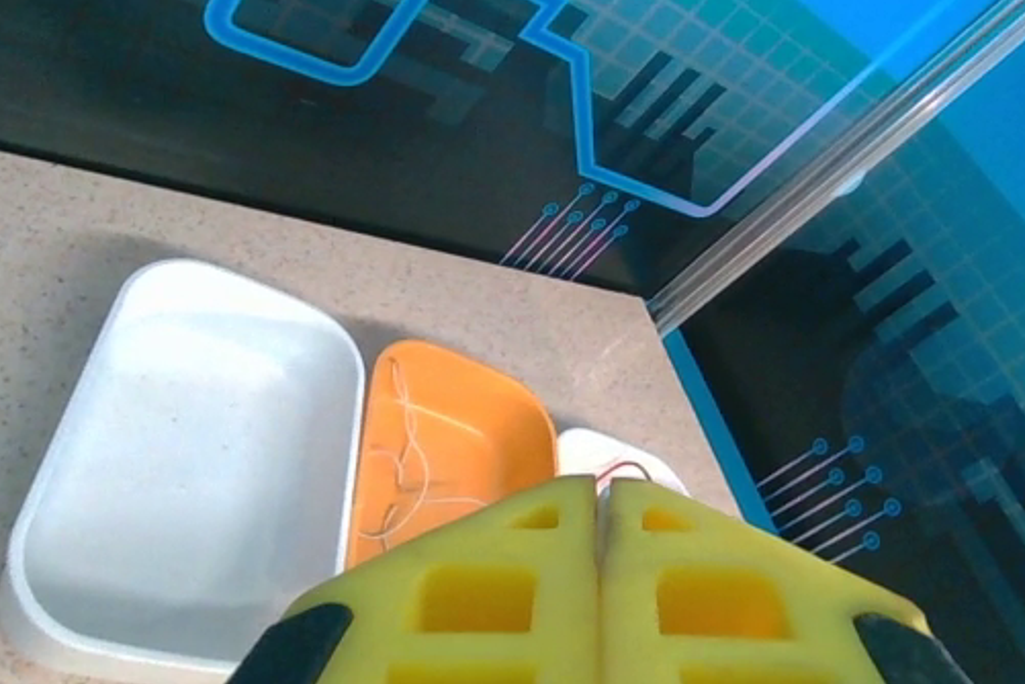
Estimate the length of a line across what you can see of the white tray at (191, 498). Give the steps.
True size: about 24.6 cm
Opposite edges: (120, 679), (286, 296)
Size in the image = sqrt((286 - 120)^2 + (679 - 296)^2) = 417 px
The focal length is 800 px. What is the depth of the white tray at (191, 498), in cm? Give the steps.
Depth = focal length * true size / size in the image = 800 * 24.6 / 417 = 47.2 cm
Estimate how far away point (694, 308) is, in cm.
104.2
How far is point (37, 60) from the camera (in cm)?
51.9
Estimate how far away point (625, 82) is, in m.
0.734
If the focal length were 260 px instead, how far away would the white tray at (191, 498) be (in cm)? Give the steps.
Depth = focal length * true size / size in the image = 260 * 24.6 / 417 = 15.3 cm
